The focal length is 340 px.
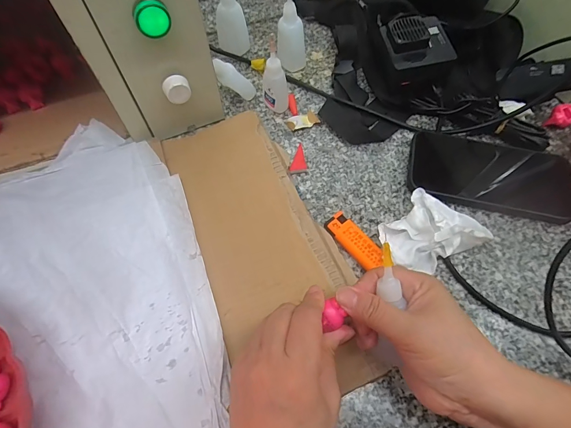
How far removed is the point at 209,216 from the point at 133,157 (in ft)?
0.362

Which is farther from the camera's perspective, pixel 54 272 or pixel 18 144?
pixel 18 144

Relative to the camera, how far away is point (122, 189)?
0.343 m

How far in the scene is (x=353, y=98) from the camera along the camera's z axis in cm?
42.1

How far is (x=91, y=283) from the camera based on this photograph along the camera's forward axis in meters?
0.301

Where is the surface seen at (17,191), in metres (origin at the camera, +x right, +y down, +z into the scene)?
(-0.277, -0.024, 0.352)

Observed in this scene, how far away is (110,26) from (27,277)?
0.754ft

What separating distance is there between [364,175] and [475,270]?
14.3 cm

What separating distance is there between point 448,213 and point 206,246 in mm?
230

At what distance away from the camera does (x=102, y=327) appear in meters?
0.283

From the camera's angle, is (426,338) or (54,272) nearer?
(426,338)

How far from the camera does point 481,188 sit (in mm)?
605

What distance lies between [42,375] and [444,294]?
308mm

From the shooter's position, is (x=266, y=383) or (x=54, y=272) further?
(x=54, y=272)

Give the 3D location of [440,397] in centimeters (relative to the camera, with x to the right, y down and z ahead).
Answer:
(9.9, 11.7, 21.8)

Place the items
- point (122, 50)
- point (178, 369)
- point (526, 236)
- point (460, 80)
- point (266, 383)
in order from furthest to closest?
point (460, 80)
point (526, 236)
point (122, 50)
point (178, 369)
point (266, 383)

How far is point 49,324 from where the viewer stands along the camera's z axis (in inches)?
11.26

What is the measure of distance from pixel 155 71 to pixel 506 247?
14.92 inches

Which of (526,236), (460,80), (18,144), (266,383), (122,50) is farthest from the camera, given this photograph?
(460,80)

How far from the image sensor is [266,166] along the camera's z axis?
0.367 meters

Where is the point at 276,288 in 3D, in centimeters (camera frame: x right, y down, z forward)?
(-0.8, 6.6, 30.1)

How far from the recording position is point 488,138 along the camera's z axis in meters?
0.398

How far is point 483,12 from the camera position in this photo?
43.7cm
